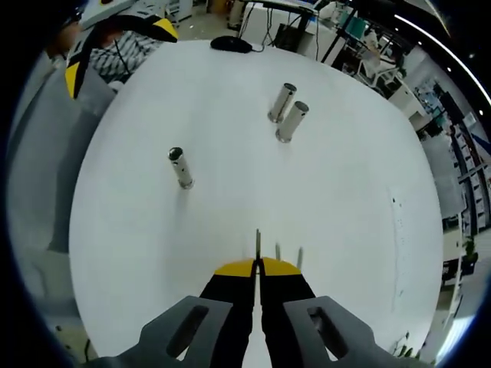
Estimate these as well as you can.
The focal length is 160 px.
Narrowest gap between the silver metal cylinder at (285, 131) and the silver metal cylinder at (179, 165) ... 13 cm
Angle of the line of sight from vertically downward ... 23 deg
